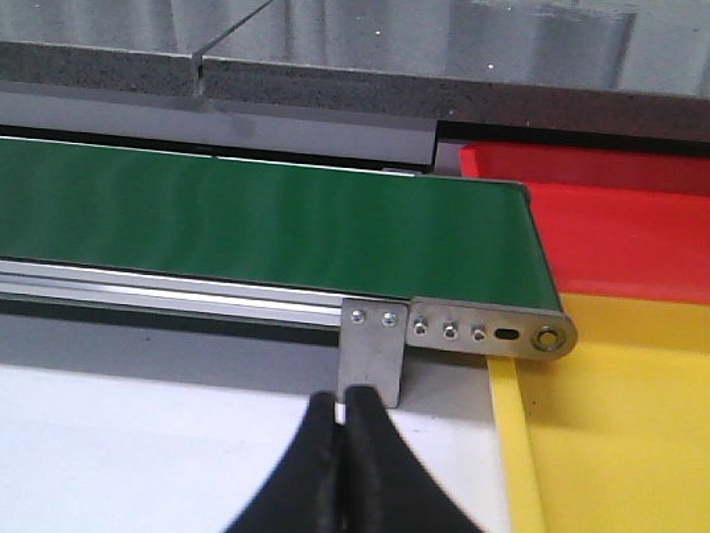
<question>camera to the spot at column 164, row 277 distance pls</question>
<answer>12.9 inches</answer>
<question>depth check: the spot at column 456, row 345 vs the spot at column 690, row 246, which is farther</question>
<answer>the spot at column 690, row 246</answer>
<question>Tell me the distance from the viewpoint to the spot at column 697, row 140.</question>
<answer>23.0 inches</answer>
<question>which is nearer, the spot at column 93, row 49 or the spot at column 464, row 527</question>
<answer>the spot at column 464, row 527</answer>
